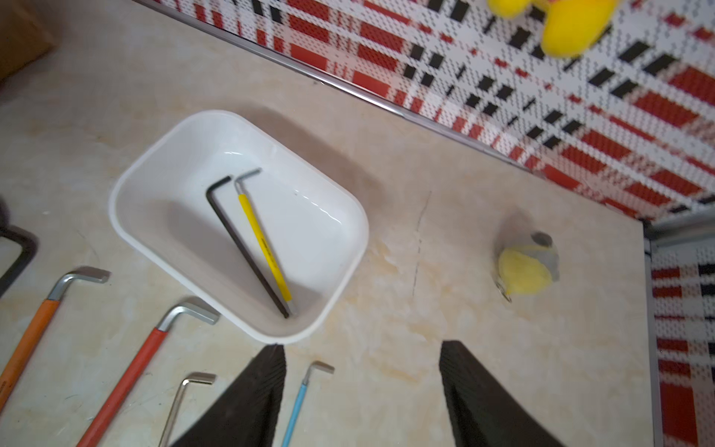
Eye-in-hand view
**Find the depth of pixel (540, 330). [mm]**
353

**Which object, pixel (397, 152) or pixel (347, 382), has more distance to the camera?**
pixel (397, 152)

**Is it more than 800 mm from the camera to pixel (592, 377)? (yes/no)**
No

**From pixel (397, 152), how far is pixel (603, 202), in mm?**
390

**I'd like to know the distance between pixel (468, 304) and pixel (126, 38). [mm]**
643

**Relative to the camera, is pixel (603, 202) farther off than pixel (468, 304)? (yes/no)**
Yes

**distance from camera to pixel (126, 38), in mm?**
395

